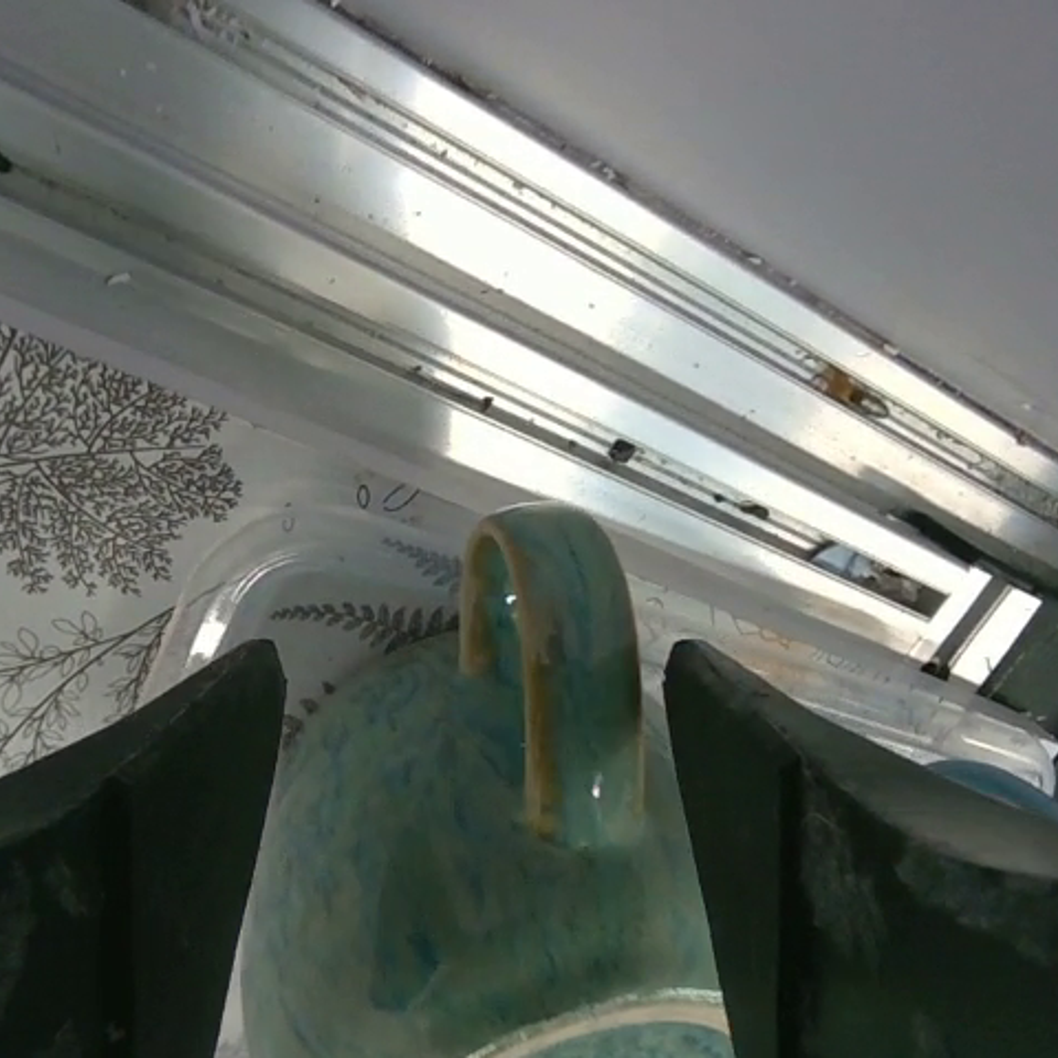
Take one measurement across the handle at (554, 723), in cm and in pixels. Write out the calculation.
Real size ≈ 5.4 cm
Edges: (534, 503), (565, 843)
Size in the image = √((565 - 534)² + (843 - 503)²) = 341 px
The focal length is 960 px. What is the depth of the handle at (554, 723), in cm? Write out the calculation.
Depth = focal length × real size / size in the image = 960 × 5.4 / 341 = 15.2 cm
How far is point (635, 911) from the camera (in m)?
0.145
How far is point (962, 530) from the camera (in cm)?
30.1
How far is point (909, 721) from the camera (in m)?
0.264
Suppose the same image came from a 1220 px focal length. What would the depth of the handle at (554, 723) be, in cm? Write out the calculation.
Depth = focal length × real size / size in the image = 1220 × 5.4 / 341 = 19.3 cm
